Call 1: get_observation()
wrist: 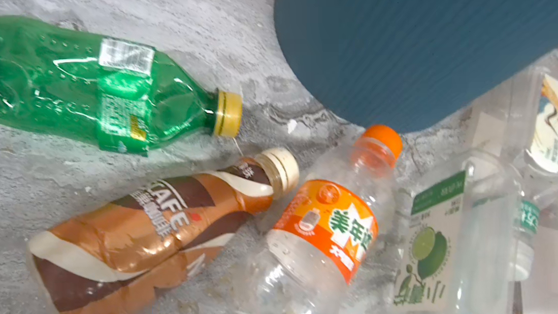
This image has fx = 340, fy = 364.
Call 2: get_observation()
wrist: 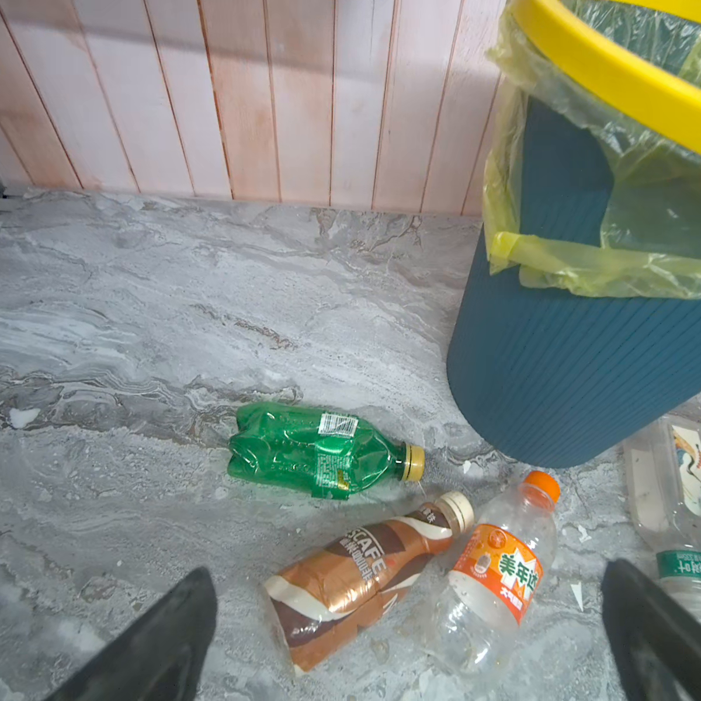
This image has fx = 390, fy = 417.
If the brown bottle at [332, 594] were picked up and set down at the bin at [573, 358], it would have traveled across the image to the right.
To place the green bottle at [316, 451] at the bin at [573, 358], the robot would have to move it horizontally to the right in the image.
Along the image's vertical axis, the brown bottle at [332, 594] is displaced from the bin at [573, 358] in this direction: down.
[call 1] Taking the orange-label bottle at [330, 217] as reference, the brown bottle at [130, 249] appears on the left side in the photo.
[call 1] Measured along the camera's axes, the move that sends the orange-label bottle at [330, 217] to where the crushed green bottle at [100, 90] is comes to 5.5 inches to the left, 2.9 inches up and 0.7 inches forward.
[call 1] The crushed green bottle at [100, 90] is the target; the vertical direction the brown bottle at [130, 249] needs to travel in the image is up.
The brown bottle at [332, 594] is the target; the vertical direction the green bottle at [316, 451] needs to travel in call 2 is down.
